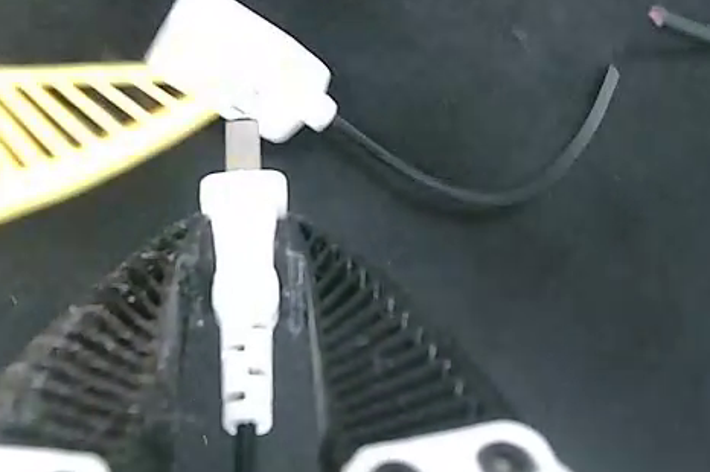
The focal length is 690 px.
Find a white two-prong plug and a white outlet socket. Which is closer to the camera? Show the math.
White two-prong plug: pixel (243, 306), depth: about 10.8 cm
White outlet socket: pixel (247, 72), depth: about 20.6 cm
Compare the depths: 10.8 < 20.6
Closer to the camera: white two-prong plug
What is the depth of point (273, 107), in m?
0.210
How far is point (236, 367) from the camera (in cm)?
11.2
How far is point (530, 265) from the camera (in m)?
0.248
